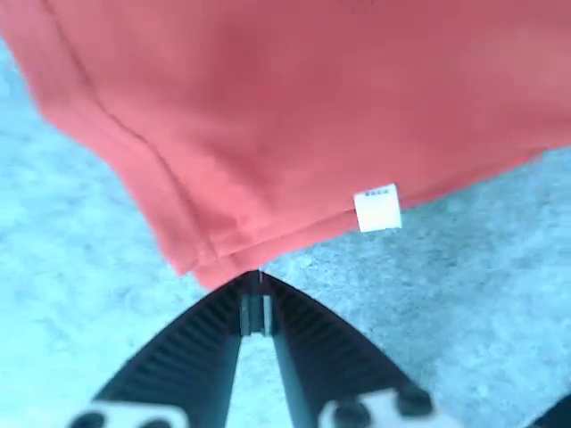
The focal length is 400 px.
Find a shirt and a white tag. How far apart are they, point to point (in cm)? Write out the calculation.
Shirt: pixel (312, 108), depth ≈ 14.0 cm
White tag: pixel (376, 209), depth ≈ 16.0 cm
Difference across the image ≈ 4.4 cm
Depth difference = 16.0 - 14.0 = 2.0 cm
Total distance = √(difference across the image² + depth difference²) = √(4.4² + 2.0²) = 4.8 cm
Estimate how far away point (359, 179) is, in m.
0.158
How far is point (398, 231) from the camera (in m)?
0.174
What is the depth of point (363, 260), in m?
0.182
